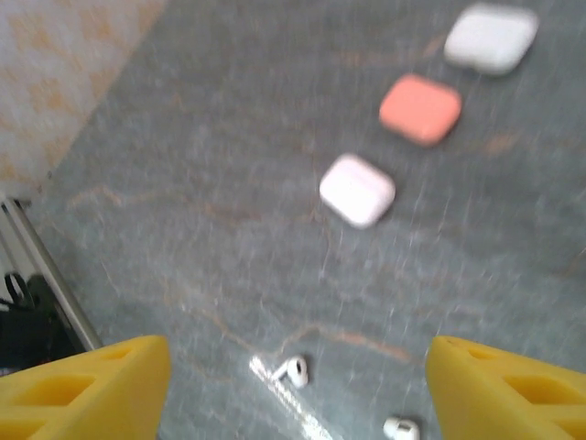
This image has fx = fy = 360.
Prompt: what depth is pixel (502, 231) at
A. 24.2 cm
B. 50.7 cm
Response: A

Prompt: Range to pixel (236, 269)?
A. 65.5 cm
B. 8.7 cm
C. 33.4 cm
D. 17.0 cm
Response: C

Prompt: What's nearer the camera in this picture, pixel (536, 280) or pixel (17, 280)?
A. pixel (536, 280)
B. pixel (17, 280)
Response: A

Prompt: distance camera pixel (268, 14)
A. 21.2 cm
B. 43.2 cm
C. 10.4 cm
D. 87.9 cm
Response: B

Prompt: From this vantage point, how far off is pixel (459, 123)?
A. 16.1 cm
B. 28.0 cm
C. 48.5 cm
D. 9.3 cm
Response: B

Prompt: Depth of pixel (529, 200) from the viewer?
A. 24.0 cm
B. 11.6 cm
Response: A

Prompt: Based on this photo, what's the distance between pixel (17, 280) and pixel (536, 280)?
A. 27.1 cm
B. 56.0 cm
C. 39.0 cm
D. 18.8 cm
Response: B

